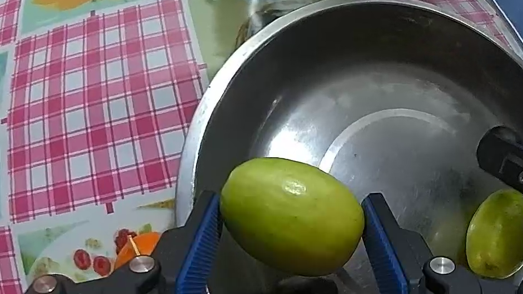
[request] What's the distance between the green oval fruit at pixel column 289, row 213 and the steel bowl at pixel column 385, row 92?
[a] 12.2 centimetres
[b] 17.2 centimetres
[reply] a
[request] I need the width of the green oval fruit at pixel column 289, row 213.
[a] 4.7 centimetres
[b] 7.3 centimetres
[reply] a
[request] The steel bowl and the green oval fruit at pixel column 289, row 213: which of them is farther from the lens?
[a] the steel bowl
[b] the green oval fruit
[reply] a
